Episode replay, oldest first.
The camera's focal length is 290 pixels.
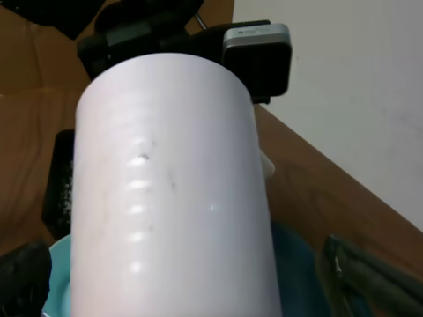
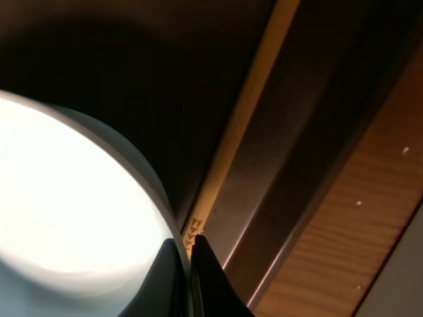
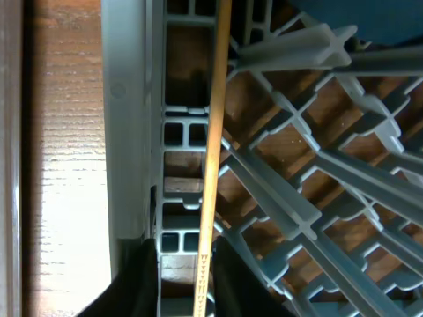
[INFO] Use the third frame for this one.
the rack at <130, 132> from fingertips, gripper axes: Left: 0.5 inches, up: 1.8 inches and back: 0.1 inches
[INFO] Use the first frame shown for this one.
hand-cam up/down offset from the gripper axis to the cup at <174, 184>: Up: 1.3 inches
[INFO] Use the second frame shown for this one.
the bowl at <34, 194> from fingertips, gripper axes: Left: 2.5 inches, up: 0.2 inches and forward: 1.3 inches
